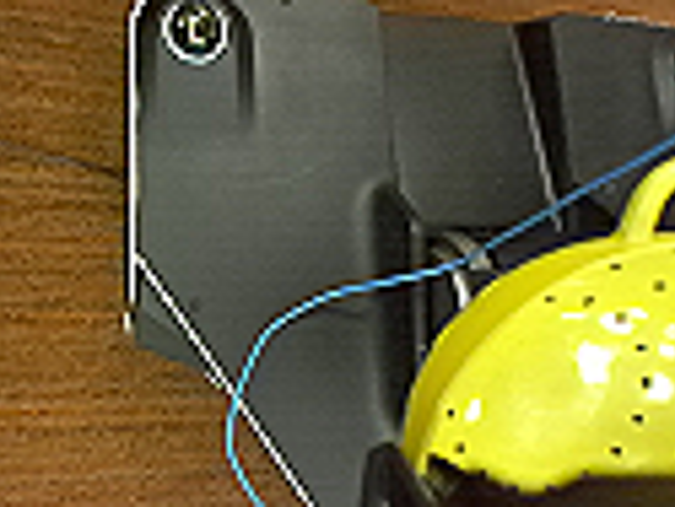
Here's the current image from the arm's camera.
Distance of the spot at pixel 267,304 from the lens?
I'd say 41.0 cm.
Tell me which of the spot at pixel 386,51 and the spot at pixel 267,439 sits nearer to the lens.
The spot at pixel 267,439, by the look of it.
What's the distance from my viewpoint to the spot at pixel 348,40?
Around 46.3 cm.
